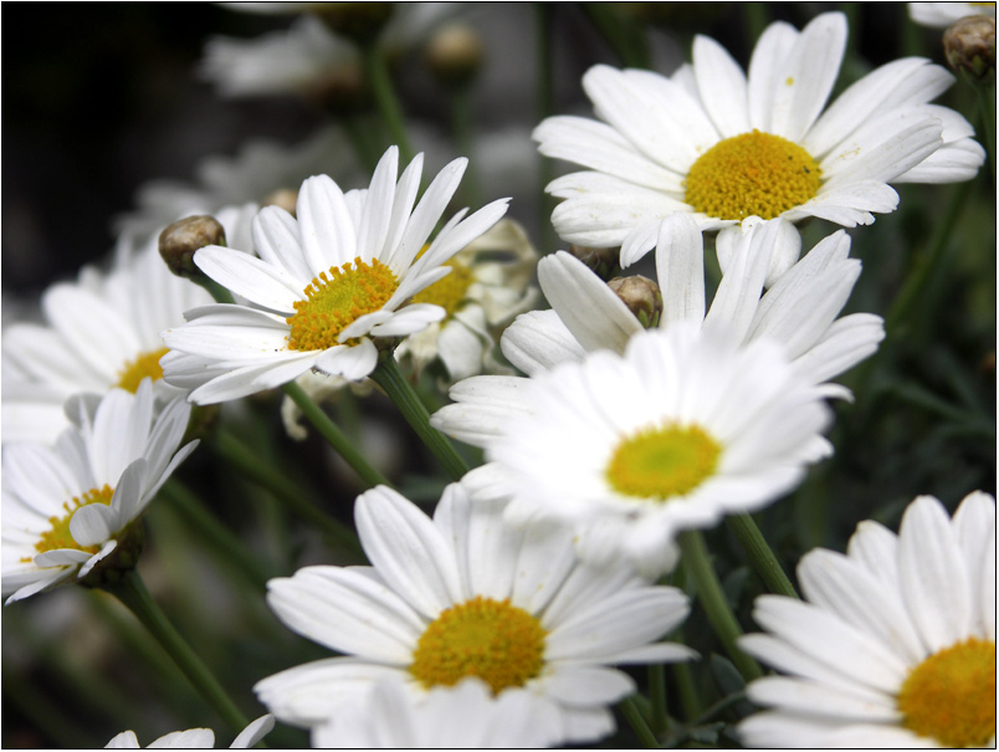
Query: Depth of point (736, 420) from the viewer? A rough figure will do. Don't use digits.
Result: One hundred eighteen millimetres.
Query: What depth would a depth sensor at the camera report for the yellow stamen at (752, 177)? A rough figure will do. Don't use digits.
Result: One hundred fifty-three millimetres.
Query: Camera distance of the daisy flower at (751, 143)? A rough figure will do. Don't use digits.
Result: One hundred fifty-eight millimetres.
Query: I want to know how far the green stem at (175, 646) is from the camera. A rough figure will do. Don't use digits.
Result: One hundred forty-six millimetres.
